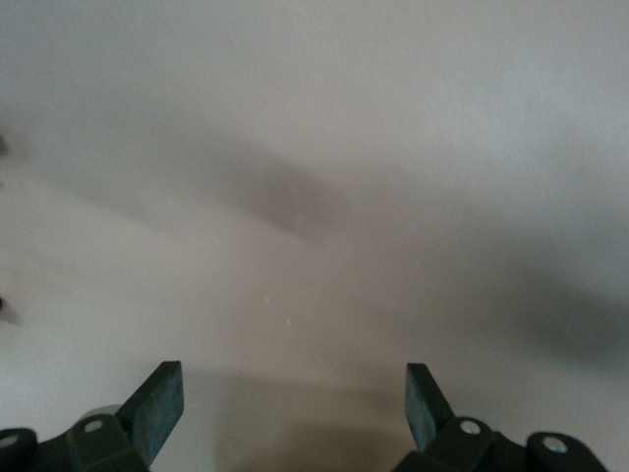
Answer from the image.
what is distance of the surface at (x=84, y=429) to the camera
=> 10.2 cm
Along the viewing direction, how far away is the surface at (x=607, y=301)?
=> 27.8 cm
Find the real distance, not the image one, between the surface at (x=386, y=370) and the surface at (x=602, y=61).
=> 25.7 cm
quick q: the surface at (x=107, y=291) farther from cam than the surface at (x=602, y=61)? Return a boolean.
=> True
